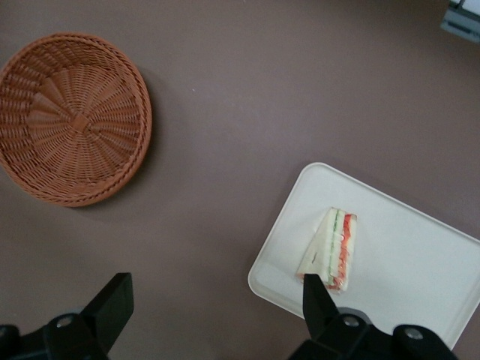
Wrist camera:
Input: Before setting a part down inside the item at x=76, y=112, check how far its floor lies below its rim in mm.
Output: 46 millimetres
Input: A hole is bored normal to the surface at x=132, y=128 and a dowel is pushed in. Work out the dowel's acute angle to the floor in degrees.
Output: 82°
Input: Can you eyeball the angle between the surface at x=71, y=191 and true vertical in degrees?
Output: 40°
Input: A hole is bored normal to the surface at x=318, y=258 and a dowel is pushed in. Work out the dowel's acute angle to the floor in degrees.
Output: 6°
